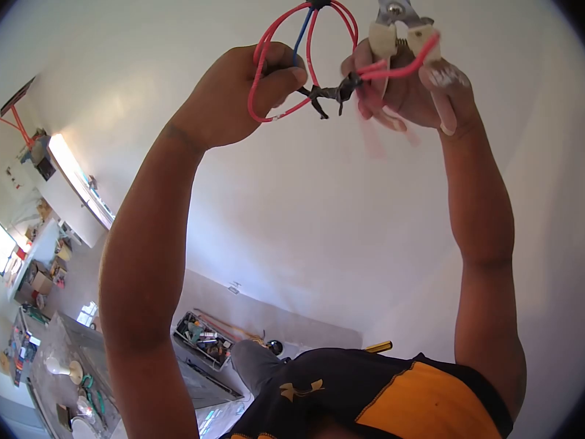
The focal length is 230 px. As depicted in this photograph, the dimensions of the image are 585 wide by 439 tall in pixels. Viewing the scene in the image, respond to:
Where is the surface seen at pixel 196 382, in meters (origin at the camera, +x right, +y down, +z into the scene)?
(-0.734, 1.270, 1.291)

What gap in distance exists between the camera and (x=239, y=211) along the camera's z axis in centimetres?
123.4

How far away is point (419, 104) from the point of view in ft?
0.57

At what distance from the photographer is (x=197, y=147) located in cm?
15.7

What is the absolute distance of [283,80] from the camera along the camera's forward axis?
0.512 feet

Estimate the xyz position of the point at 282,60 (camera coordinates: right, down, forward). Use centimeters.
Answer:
(-0.7, -13.9, 16.0)

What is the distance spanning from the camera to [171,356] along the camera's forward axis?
0.589 ft

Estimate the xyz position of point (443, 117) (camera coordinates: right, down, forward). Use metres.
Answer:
(0.131, -0.087, 0.147)

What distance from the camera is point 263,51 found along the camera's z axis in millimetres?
128

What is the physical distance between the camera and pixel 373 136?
0.62 meters

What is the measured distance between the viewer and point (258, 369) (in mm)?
542

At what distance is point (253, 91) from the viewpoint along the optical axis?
13.8 centimetres
